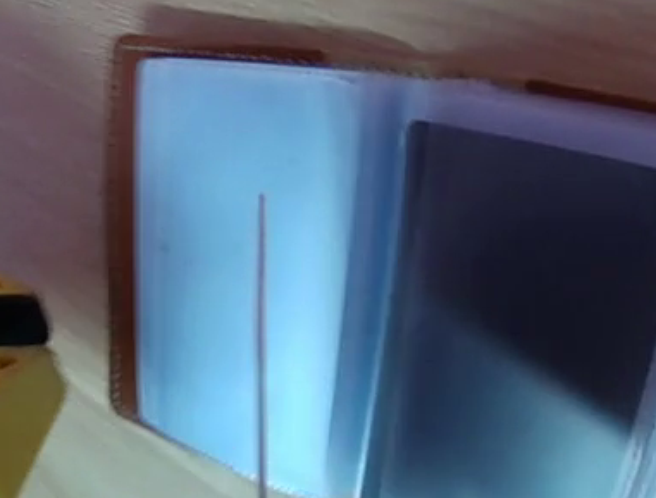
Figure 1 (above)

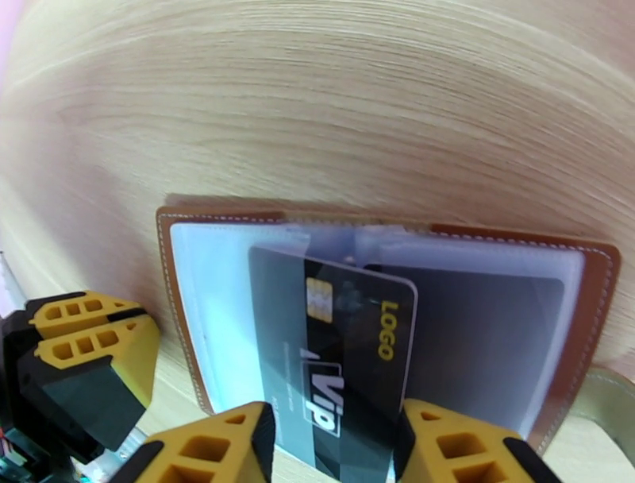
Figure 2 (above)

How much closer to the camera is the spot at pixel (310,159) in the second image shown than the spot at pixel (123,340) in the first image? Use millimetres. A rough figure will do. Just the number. 100
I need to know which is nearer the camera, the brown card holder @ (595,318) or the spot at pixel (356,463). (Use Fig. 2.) brown card holder @ (595,318)
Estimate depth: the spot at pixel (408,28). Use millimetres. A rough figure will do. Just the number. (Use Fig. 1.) 140
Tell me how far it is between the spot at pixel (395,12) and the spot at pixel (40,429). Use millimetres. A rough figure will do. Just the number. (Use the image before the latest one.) 124
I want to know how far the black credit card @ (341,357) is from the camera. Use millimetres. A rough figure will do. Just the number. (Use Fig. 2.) 88
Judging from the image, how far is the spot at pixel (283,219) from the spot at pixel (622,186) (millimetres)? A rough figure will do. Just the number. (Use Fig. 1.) 69
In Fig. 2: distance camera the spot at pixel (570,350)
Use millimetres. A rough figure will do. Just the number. 77
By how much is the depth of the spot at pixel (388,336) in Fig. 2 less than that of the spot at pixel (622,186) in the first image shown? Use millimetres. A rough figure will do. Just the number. 30
